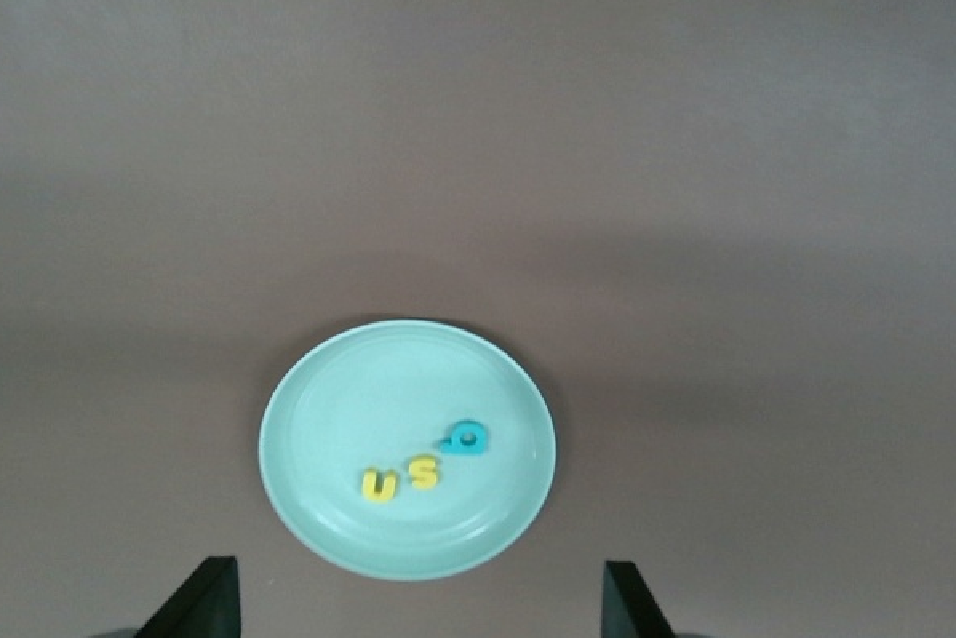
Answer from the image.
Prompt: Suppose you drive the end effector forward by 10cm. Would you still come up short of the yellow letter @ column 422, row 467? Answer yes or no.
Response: yes

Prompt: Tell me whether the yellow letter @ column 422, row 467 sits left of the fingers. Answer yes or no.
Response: yes

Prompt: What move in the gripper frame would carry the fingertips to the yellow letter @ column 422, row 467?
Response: left: 1.8cm, down: 5.5cm, forward: 26.7cm

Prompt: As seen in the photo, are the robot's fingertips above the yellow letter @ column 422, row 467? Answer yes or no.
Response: no

